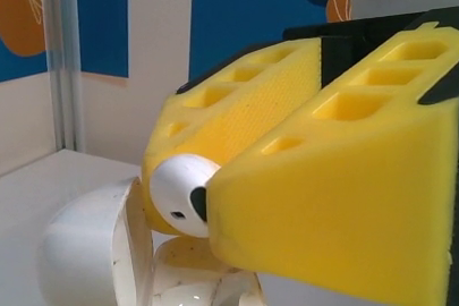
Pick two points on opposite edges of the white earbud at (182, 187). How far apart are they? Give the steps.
Actual size: about 1.3 cm
Endpoints: (175, 228), (188, 155)
Size in pixels = sqrt((188 - 175)^2 + (228 - 155)^2) = 74 px
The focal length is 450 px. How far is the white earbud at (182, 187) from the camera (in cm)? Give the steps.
Distance = focal length * actual size / size in pixels = 450 * 1.3 / 74 = 7.9 cm
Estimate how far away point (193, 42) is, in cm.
68.3
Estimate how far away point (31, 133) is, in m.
0.75
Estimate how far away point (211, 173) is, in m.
0.07
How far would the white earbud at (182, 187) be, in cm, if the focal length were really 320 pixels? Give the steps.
Distance = focal length * actual size / size in pixels = 320 * 1.3 / 74 = 5.6 cm
